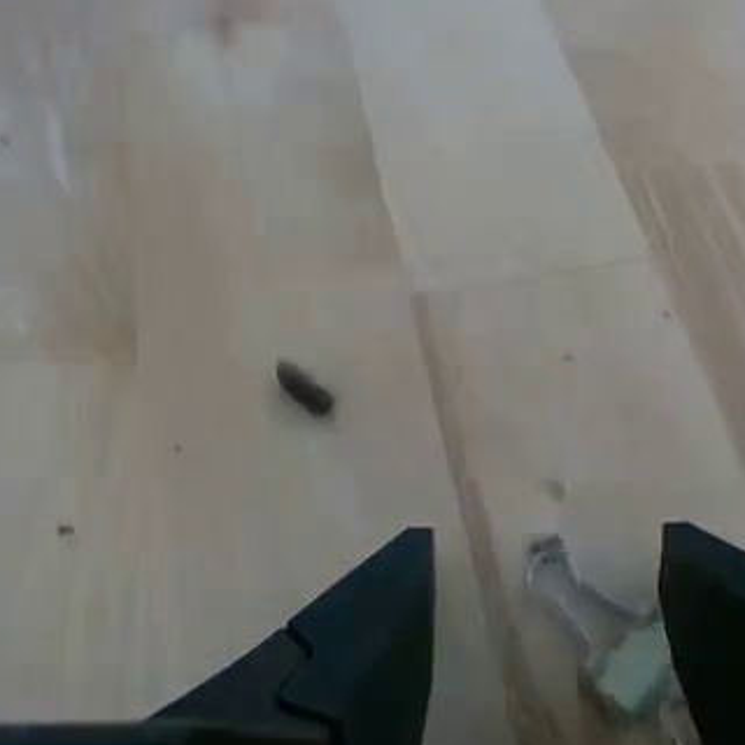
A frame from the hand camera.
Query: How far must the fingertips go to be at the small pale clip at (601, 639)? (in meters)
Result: The separation between the fingertips and the small pale clip at (601, 639) measures 0.015 meters.
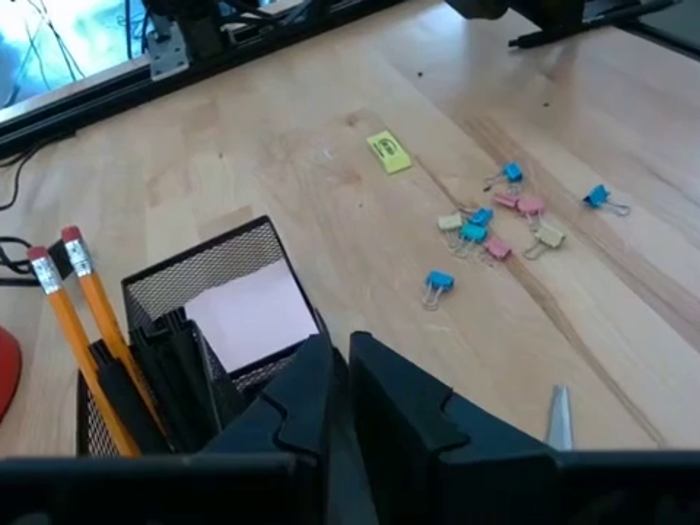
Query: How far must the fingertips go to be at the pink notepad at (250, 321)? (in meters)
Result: The separation between the fingertips and the pink notepad at (250, 321) measures 0.199 meters.
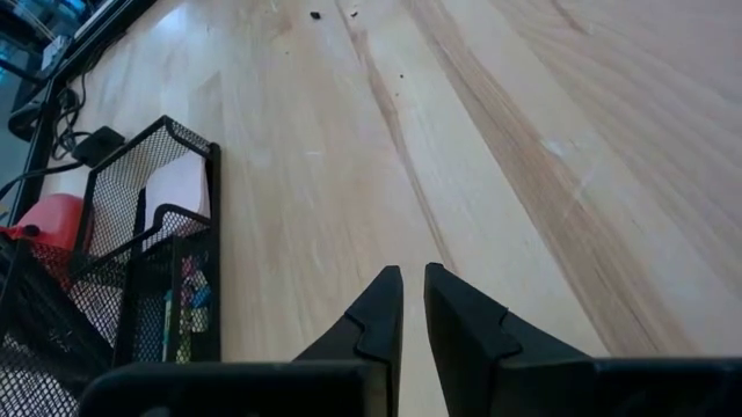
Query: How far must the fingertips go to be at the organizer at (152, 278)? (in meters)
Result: The separation between the fingertips and the organizer at (152, 278) measures 0.262 meters.
